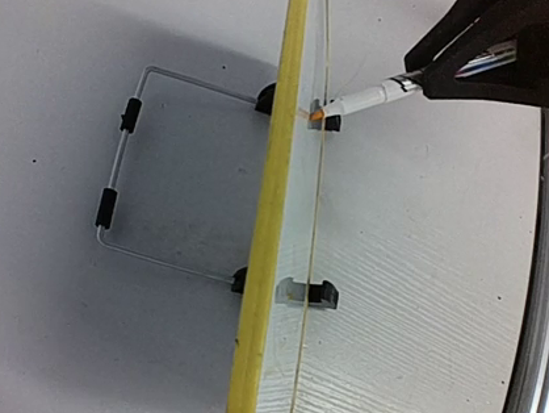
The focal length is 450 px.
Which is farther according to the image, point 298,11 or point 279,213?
point 298,11

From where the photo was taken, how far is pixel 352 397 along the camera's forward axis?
29.5cm

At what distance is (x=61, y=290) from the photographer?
0.890 ft

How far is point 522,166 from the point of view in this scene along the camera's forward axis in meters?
0.450

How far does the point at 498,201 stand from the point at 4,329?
0.444 metres

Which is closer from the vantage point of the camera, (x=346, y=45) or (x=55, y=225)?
(x=55, y=225)

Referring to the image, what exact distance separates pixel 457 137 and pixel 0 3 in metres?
0.484

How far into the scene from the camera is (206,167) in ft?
1.113

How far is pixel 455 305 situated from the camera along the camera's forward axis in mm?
351

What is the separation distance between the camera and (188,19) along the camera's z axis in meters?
0.402

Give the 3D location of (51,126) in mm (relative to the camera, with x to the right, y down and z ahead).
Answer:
(-174, -63, 317)

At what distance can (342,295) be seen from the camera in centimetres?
32.6

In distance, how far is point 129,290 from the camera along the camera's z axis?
0.936 ft

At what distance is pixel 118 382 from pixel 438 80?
0.250 m

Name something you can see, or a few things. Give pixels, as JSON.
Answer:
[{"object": "wire stand", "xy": [107, 208]}]

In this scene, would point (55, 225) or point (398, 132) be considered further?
point (398, 132)

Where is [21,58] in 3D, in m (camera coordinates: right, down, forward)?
(-0.221, -0.131, 0.335)

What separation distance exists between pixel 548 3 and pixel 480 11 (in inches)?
1.42
